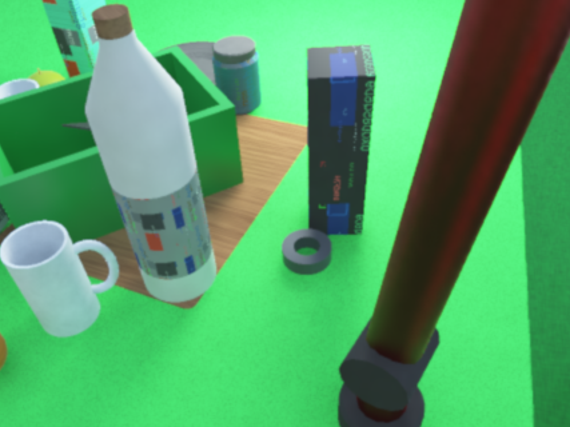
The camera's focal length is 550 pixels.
(1) How far apart, point to point, are the box at (339,135) and the bottle at (148,160)?
Solution: 212 millimetres
(2) The bottle at (148,160) is how far from the camera?
Solution: 500 millimetres
(3) what is distance of the box at (339,135) to the camera
Solution: 605 millimetres
